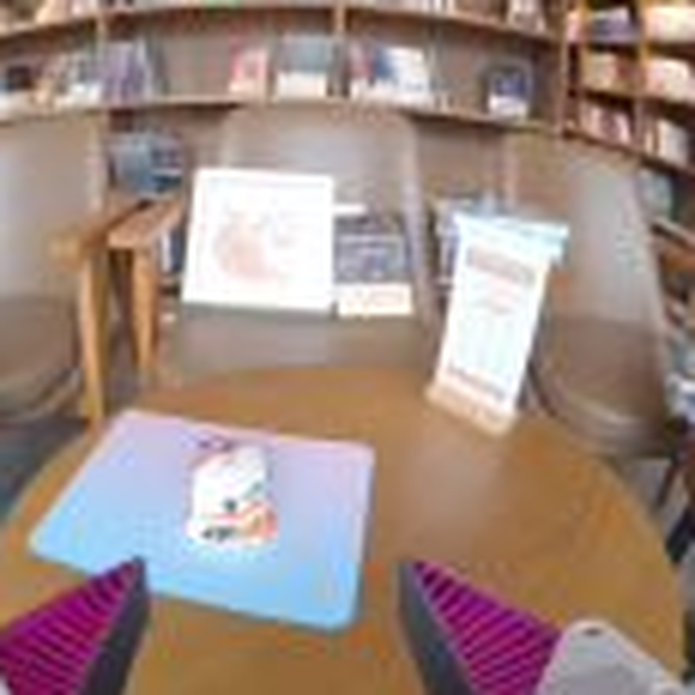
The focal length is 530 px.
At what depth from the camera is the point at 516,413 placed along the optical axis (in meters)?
0.592

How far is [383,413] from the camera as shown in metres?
0.570

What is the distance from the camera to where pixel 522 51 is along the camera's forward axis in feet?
6.253

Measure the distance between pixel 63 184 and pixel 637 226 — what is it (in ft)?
4.438

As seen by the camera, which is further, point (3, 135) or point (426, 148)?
point (426, 148)

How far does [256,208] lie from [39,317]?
19.35 inches

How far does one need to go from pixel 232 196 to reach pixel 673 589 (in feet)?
3.256

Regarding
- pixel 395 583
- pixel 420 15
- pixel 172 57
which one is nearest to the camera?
pixel 395 583

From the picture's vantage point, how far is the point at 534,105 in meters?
1.979

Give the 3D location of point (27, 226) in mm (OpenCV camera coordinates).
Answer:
(-699, -278, 998)

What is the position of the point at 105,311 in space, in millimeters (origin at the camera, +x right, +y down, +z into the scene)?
(-434, -69, 887)

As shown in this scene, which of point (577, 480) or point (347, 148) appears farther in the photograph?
point (347, 148)

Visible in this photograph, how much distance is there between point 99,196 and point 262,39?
1252 millimetres

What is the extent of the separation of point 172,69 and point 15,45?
2.423ft

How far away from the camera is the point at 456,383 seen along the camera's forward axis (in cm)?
59.0

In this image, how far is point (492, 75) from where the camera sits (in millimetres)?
1832

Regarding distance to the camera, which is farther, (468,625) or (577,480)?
(577,480)

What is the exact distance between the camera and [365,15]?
1743mm

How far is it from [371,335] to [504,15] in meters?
1.755

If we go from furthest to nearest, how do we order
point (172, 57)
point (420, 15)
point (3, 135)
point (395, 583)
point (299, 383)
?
point (172, 57) → point (420, 15) → point (3, 135) → point (299, 383) → point (395, 583)

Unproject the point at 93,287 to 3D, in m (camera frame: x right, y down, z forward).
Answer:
(-0.431, -0.108, 0.832)

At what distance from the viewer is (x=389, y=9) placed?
159.2cm

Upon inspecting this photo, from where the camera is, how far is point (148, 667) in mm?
281
